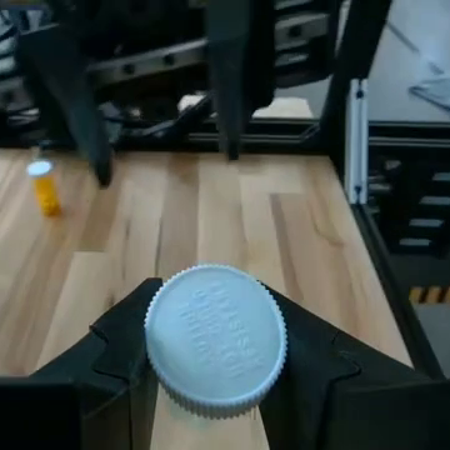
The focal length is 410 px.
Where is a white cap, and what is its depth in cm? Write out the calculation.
Position in the image: (215, 338)
Edges: (182, 270), (251, 408)
Apparent size = √((251 − 182)² + (408 − 270)²) = 154 px
True size ≈ 2.7 cm
Depth = focal length × true size / apparent size = 410 × 2.7 / 154 = 7.2 cm
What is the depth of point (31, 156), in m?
0.579
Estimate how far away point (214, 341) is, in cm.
7.2
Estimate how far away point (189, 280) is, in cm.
7.9
